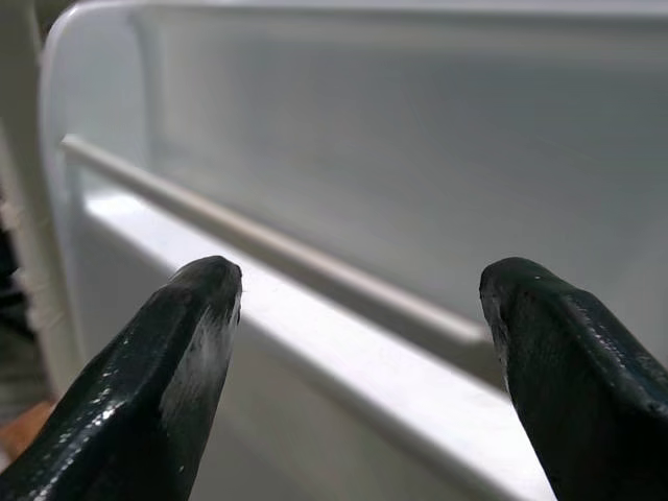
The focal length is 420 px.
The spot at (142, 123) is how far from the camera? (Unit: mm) roughly 307 millimetres
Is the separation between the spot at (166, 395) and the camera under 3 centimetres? no
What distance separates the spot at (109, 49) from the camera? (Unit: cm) roughly 27.9 centimetres
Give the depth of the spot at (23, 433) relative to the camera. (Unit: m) roughly 0.834 metres
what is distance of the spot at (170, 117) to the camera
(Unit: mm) roughly 291 millimetres
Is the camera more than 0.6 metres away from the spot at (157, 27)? no
